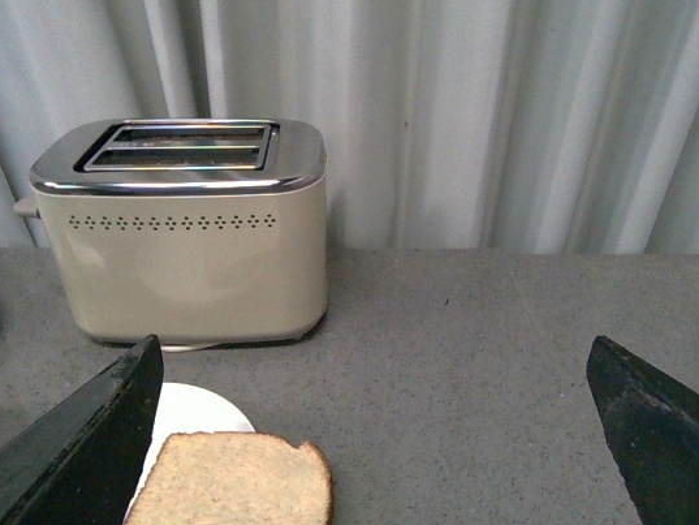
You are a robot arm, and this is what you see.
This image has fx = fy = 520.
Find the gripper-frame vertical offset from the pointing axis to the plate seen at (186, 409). 27.5 cm down.
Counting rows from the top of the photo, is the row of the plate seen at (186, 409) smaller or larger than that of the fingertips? Larger.
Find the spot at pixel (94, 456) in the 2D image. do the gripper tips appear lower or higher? Higher.
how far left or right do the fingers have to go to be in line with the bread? 6.7 cm left.
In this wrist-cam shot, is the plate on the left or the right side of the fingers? Left.
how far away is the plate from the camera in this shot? About 43.3 cm.
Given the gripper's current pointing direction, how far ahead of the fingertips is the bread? About 14.1 cm.
